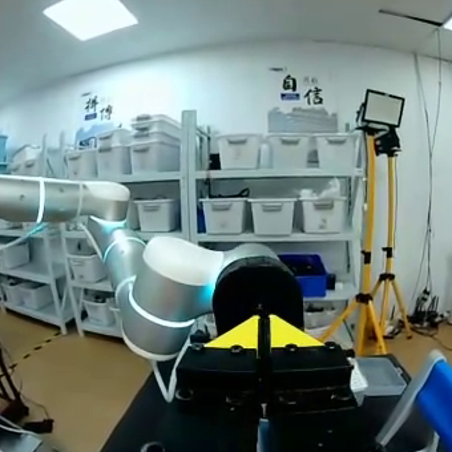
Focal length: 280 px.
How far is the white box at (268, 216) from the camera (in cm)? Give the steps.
True span: about 24.6 cm
Edges: (253, 216), (293, 216)
Span in the image = 293 - 253 = 40 px
Depth = focal length * true span / span in the image = 280 * 24.6 / 40 = 172.2 cm
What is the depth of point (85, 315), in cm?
218.4
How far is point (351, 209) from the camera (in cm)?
216.9
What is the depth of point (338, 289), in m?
1.898
